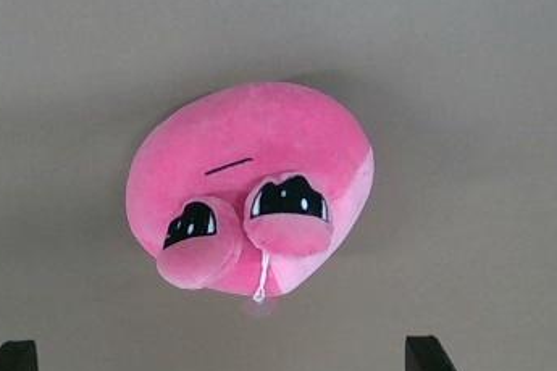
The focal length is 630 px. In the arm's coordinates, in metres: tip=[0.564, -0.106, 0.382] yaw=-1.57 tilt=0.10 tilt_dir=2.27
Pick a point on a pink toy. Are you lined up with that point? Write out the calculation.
Pink toy: pixel (251, 184)
Where the gripper would land: (273, 140)
Error right in the picture ≈ -0.014 m
Error up in the picture ≈ -0.026 m
Picture right, in the arm's axes = (cos(yaw), sin(yaw)) = (cos(-1.57), sin(-1.57)) = (0.001, -1.000)
Picture up, in the arm's axes = (-sin(yaw), cos(yaw)) = (1.000, 0.001)
Move = error right * picture right + error up * picture up = -0.014 * (0.001, -1.000) + (-0.026) * (1.000, 0.001) = (-0.026, 0.014) m
Goal = tip + move = (0.564, -0.106) + (-0.026, 0.014) = (0.538, -0.092) m
Distance to move = sqrt((-0.026)^2 + 0.014^2) = 0.030 m
Lined up (within 0.02 m)? 0.030 >= 0.02, so no
